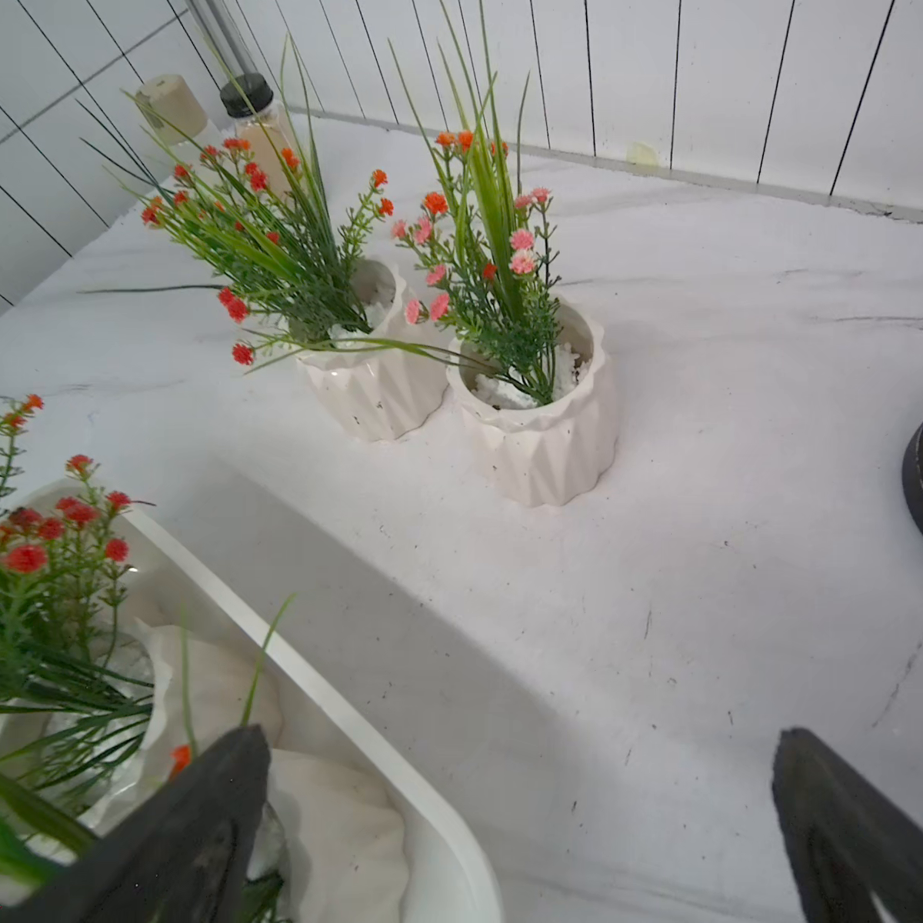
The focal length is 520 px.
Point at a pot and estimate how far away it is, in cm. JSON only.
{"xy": [545, 450], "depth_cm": 26.7}
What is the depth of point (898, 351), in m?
0.318
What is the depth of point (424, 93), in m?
0.562
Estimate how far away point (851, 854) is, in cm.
7.7
